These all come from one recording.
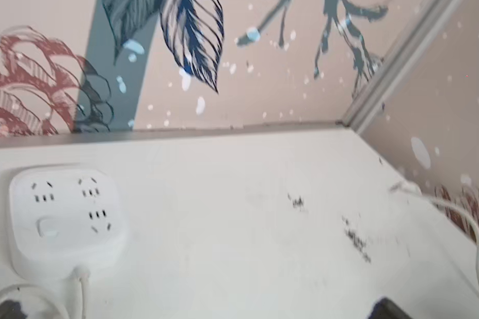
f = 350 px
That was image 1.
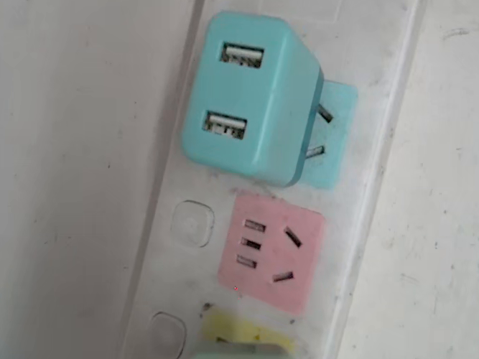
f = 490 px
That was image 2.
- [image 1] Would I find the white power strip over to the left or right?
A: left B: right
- A: left
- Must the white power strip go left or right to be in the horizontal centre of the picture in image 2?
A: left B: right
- A: left
